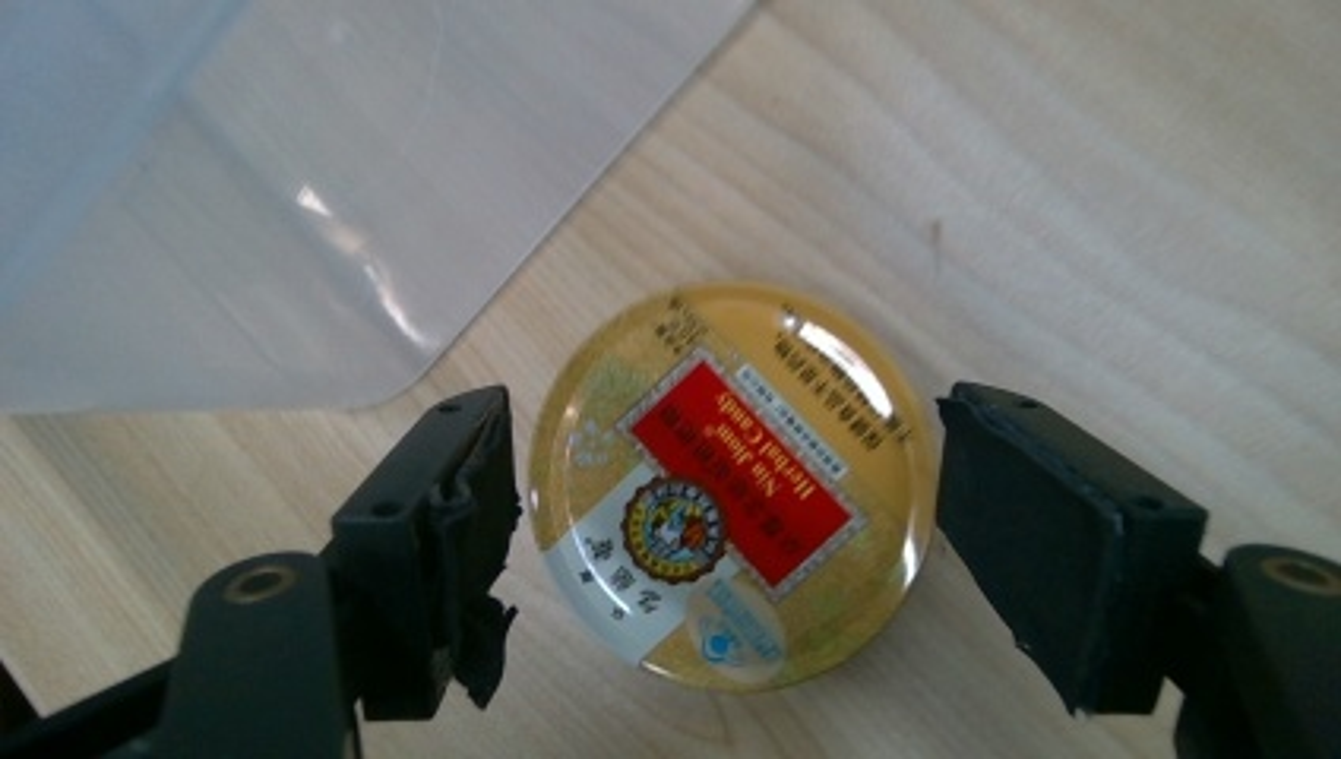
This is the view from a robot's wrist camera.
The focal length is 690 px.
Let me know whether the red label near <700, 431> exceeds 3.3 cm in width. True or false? False
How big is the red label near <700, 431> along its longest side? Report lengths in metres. 0.04 m
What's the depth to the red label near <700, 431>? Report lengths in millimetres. 116 mm
